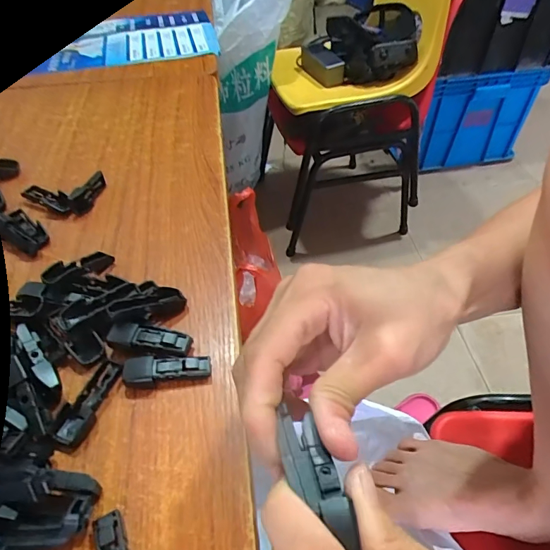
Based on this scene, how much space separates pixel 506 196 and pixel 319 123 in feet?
2.80

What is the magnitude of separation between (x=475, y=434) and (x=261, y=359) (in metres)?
0.36

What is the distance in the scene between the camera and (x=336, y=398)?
0.16 metres

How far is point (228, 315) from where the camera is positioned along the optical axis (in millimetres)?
284

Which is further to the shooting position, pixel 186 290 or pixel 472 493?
pixel 472 493

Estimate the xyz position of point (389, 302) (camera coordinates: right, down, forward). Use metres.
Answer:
(0.048, 0.011, 0.173)

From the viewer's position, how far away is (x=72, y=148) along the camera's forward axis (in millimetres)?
437

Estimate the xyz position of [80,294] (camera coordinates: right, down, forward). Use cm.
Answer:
(-13.5, 1.4, 28.9)

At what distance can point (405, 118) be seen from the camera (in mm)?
957

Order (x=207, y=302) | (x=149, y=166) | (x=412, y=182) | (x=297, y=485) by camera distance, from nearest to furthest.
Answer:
(x=297, y=485), (x=207, y=302), (x=149, y=166), (x=412, y=182)

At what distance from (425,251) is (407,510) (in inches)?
34.97

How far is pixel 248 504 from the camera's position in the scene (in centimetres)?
20.7

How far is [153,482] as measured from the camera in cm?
21.5

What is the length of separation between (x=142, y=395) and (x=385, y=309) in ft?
0.52

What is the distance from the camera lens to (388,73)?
3.131 ft

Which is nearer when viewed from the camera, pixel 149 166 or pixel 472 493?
pixel 472 493

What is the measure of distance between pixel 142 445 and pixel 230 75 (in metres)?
0.92

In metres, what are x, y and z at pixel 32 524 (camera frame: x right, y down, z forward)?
(-0.113, 0.116, 0.192)

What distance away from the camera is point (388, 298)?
173mm

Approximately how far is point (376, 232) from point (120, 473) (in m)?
1.08

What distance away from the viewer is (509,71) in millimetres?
1215

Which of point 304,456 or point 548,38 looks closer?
point 304,456

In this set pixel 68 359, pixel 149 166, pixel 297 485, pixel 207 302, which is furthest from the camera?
pixel 149 166
